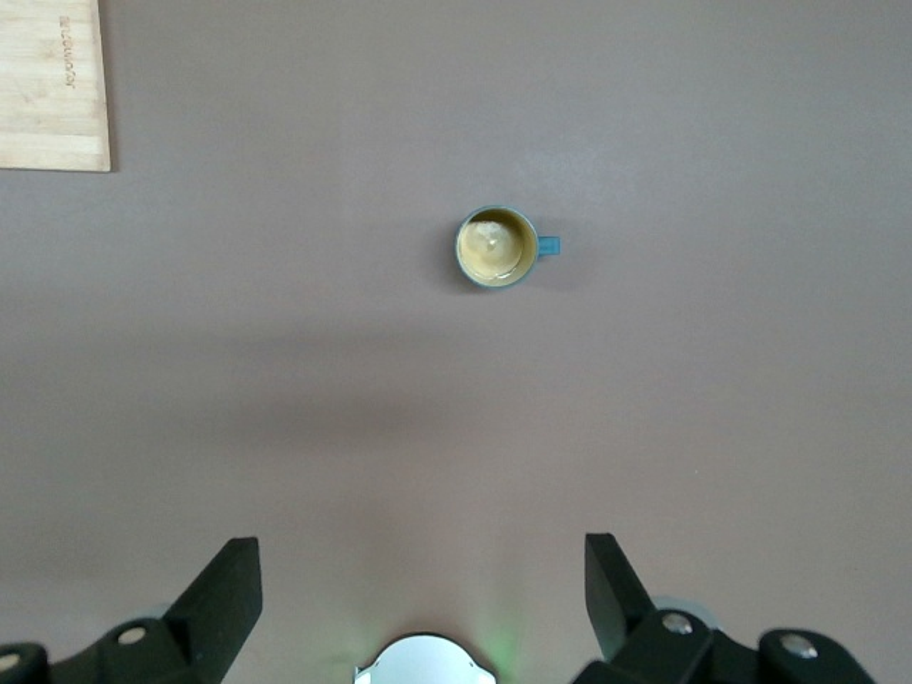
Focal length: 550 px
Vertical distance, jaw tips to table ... 49.3 cm
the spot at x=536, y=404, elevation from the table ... 0.0 cm
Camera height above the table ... 64.2 cm
